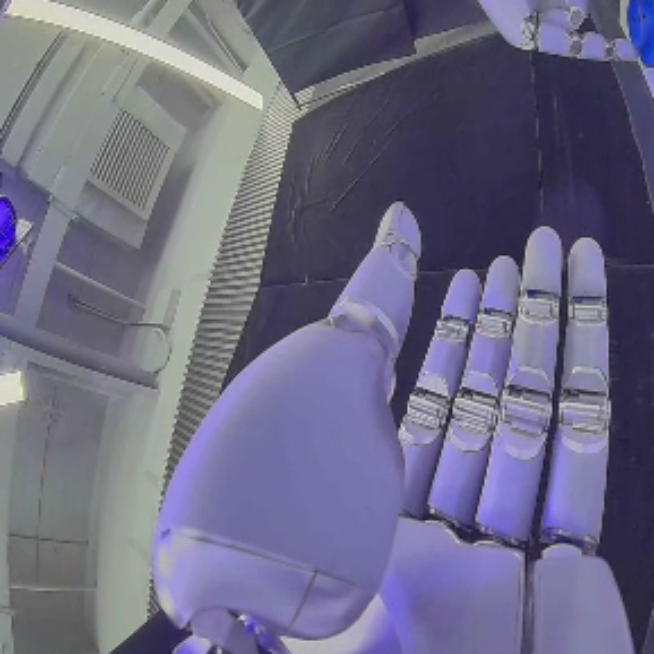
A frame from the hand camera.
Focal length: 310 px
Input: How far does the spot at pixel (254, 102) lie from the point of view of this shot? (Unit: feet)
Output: around 5.6 feet
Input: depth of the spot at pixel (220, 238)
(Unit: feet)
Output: around 5.5 feet
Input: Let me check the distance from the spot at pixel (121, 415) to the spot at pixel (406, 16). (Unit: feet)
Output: around 7.6 feet
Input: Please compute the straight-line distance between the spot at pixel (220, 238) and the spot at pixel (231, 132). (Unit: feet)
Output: around 2.4 feet
